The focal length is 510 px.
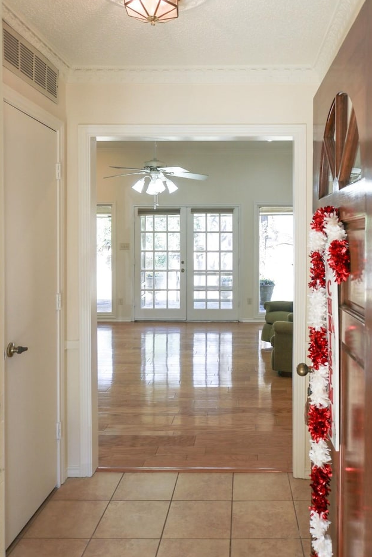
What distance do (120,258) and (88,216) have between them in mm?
6588

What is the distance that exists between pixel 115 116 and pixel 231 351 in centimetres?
450

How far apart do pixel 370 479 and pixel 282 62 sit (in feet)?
8.72

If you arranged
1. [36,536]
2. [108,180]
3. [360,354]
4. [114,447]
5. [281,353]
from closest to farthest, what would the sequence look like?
[360,354], [36,536], [114,447], [281,353], [108,180]

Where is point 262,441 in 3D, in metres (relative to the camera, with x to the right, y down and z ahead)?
(0.59, 1.27, 3.96)

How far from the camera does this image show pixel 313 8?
2443mm

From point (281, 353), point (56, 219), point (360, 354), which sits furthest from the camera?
point (281, 353)

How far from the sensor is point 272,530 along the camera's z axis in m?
2.70

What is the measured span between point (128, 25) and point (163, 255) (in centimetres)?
733

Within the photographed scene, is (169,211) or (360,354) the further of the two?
(169,211)

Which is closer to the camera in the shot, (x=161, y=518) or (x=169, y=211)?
(x=161, y=518)

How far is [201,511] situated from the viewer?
9.58ft

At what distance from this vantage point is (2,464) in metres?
1.82

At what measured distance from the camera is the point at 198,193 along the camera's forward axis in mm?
9759

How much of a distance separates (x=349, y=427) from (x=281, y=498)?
1730 millimetres

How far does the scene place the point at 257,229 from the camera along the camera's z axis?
9758 mm

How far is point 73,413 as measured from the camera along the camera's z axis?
339cm

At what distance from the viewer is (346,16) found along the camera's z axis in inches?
95.3

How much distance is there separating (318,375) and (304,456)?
177 centimetres

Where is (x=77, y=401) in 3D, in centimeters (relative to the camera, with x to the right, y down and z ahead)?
(-72, 82, 339)

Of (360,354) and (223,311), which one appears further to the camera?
(223,311)

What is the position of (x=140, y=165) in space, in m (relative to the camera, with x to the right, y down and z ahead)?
(-0.85, -2.14, 9.64)

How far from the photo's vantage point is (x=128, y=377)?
591cm
